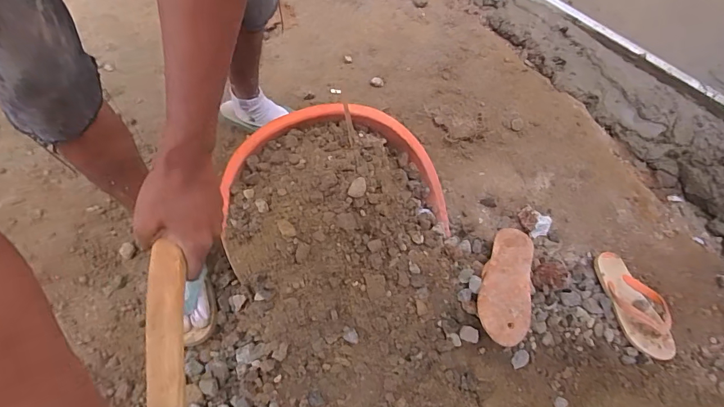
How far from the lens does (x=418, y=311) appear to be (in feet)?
2.657

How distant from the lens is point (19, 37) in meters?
0.450

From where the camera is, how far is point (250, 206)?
0.784 metres

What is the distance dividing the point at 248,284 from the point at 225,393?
19.1 centimetres

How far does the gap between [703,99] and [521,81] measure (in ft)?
1.599

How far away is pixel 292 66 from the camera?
1.150 m

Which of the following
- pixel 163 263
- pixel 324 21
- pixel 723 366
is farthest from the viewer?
pixel 324 21

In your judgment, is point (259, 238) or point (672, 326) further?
point (672, 326)

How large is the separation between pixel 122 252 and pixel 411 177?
62.9cm

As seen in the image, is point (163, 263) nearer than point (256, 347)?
Yes

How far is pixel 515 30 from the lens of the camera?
1290mm

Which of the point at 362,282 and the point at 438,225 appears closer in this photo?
the point at 362,282

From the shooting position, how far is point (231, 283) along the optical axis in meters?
0.819

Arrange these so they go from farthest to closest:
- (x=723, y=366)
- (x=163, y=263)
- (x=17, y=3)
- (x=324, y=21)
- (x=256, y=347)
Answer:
(x=324, y=21), (x=723, y=366), (x=256, y=347), (x=17, y=3), (x=163, y=263)

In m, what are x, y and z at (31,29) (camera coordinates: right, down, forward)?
(-0.367, -0.193, 0.460)

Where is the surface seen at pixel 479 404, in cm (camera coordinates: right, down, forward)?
(22.5, 38.5, 79.3)

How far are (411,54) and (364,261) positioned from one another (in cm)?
70.6

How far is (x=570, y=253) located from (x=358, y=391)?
55.6 cm

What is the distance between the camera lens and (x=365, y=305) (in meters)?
0.777

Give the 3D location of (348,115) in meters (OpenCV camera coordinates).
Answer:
(-0.027, -0.170, 0.798)

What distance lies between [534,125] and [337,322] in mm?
736

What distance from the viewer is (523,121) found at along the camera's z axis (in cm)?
109.6

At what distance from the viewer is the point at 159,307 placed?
387mm
